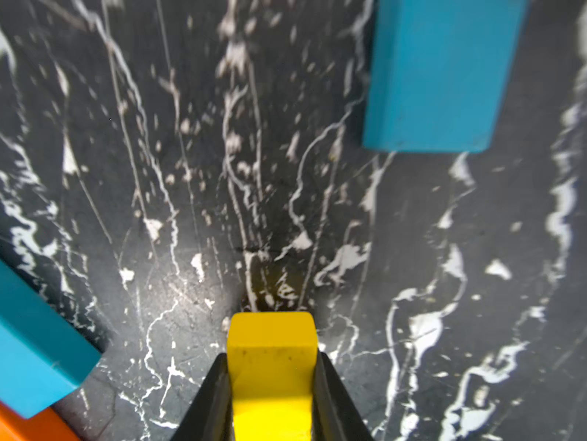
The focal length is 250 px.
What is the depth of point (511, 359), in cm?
11.0
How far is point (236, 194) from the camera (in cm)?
8.4
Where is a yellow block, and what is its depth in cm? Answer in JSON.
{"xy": [271, 343], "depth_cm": 7.9}
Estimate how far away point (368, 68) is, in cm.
7.3
